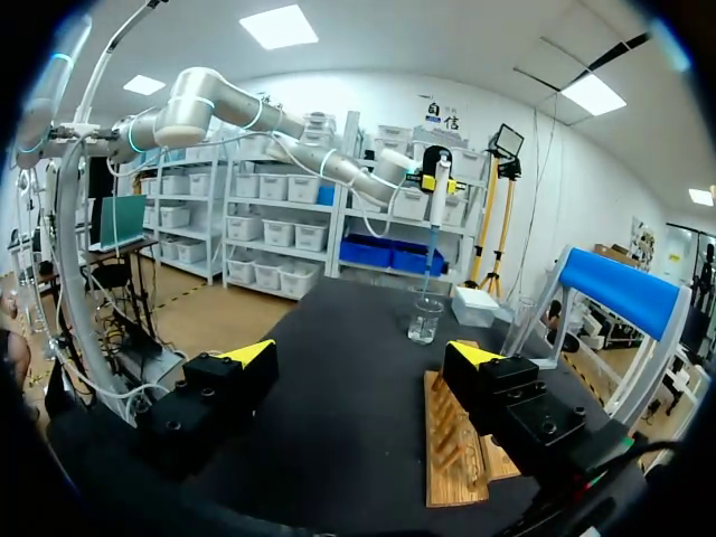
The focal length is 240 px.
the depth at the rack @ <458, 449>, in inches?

around 7.0 in

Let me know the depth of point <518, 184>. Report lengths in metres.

around 2.066 m

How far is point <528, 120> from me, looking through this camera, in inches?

around 73.5 in

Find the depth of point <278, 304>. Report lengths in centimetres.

around 211.2 cm

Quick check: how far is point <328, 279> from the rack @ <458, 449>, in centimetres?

around 67.1 cm

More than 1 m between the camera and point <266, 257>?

yes

